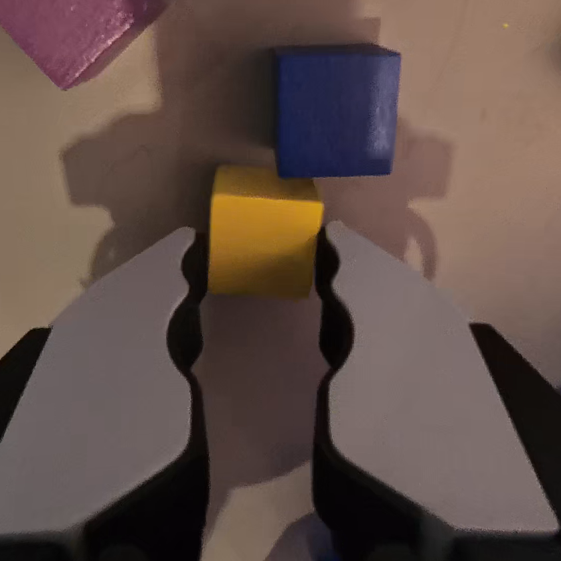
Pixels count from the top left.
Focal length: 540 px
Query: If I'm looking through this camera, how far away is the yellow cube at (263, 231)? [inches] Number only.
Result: 4.8
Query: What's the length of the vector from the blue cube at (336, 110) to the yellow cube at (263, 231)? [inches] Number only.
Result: 1.2
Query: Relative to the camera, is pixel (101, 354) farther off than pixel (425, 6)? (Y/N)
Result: N
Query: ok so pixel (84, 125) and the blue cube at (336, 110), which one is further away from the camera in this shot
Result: pixel (84, 125)
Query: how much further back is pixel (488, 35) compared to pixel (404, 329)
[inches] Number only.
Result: 1.3
